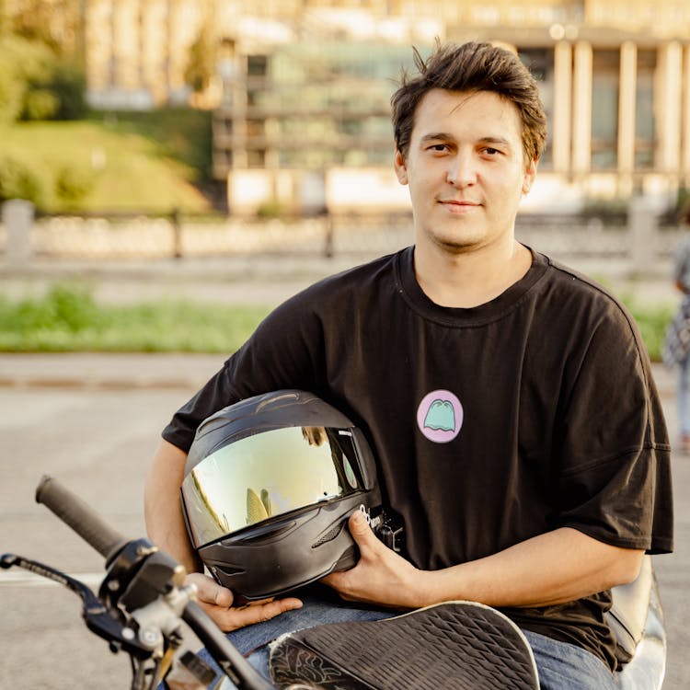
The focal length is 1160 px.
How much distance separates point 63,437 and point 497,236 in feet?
25.3

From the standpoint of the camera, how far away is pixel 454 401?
2387 mm

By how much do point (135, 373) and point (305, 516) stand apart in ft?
36.4

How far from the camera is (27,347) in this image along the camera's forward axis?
48.5ft

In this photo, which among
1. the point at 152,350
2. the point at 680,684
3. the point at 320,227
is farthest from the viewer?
the point at 320,227

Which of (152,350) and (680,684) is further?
(152,350)

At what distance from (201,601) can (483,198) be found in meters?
1.03

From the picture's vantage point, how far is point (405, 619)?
2.12 meters

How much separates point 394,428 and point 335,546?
32cm

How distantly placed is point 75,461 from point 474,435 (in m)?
6.65

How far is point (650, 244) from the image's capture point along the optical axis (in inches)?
971

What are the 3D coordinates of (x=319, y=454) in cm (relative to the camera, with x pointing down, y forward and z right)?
(21, 222, -5)

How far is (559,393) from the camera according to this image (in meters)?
2.35

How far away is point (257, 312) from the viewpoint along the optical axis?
17.3 metres

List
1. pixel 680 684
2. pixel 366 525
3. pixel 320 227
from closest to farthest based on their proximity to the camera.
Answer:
pixel 366 525, pixel 680 684, pixel 320 227

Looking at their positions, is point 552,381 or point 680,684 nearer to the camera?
point 552,381

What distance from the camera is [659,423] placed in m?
2.36

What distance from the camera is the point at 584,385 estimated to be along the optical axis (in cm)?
231

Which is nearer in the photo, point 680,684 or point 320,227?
point 680,684

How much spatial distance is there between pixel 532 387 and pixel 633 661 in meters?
0.63

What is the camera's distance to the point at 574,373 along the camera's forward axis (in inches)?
91.5

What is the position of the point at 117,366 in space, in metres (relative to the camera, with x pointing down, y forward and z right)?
(0.25, 13.59, -2.68)

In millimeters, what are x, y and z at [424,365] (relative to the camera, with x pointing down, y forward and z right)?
(43, 2412, 166)
